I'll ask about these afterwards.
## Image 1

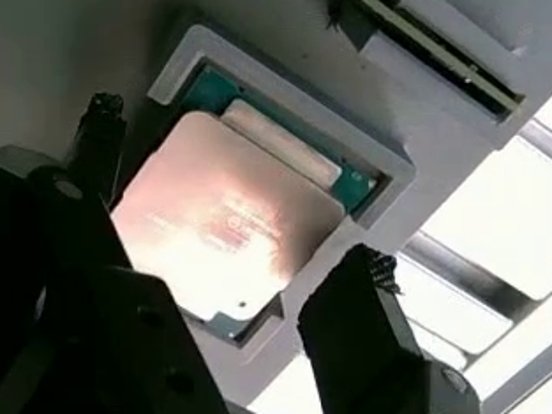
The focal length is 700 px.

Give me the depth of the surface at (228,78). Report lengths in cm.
14.1

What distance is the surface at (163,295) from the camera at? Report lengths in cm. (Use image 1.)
9.0

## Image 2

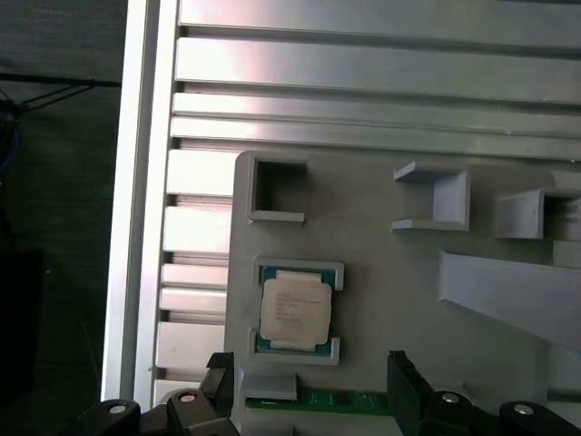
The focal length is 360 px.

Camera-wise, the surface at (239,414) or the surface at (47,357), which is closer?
surface at (239,414)

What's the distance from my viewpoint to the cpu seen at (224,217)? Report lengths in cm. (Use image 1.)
15.2

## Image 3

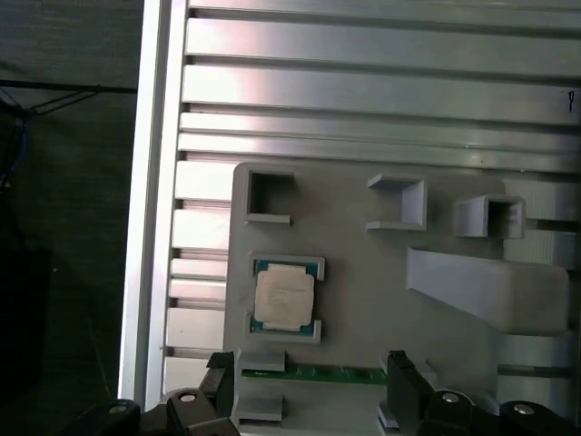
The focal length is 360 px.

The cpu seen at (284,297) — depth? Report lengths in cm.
26.8

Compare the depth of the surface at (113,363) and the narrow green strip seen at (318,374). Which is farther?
surface at (113,363)

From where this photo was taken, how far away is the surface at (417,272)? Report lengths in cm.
26.6

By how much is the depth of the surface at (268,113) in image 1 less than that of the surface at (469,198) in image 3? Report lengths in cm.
13.9

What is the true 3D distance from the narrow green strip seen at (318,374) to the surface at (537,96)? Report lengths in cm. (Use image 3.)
28.5

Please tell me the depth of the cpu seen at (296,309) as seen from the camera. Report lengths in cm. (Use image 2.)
22.4

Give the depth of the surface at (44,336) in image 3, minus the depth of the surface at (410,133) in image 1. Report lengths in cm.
96.6

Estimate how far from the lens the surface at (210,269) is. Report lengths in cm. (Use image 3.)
29.2

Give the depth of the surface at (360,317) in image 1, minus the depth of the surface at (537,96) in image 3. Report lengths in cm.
-15.8

